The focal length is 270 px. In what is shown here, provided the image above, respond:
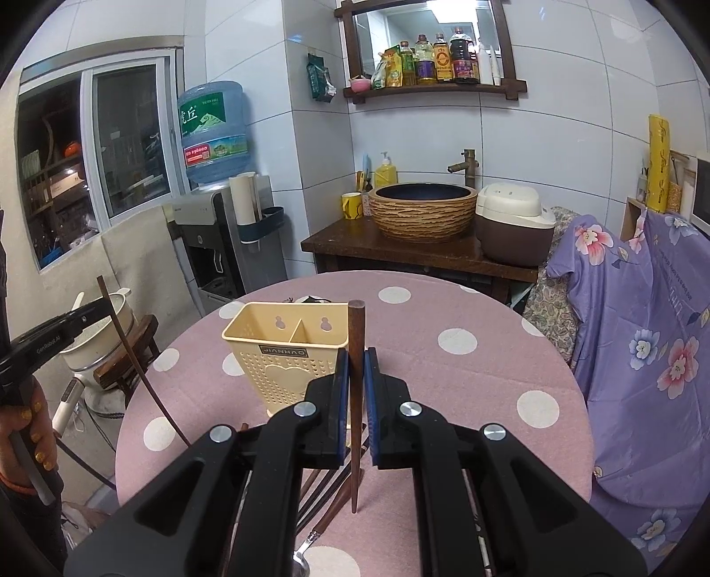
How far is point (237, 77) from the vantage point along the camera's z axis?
0.791 m

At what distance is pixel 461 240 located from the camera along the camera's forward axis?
830 millimetres

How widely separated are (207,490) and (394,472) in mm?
287

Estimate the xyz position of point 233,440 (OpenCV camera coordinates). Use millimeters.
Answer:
(-34, 42, 62)

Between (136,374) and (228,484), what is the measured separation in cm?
75.0

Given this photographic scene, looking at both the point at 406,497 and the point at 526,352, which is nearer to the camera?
the point at 406,497

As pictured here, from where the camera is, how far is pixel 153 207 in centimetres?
85.2

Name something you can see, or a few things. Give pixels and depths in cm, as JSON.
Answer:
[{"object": "holder", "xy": [286, 344], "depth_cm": 25.3}]

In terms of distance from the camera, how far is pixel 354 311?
11.4 cm

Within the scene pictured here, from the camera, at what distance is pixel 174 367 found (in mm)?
439

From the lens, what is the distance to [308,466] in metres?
0.066

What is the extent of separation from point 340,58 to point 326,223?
804 millimetres

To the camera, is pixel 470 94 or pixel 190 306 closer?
pixel 470 94

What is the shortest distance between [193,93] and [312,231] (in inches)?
28.55

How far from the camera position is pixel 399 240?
0.870 m

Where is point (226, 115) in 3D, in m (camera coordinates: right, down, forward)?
(-0.450, -0.602, 0.739)

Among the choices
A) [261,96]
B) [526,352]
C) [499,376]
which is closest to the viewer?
[499,376]

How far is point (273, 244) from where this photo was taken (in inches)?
42.40
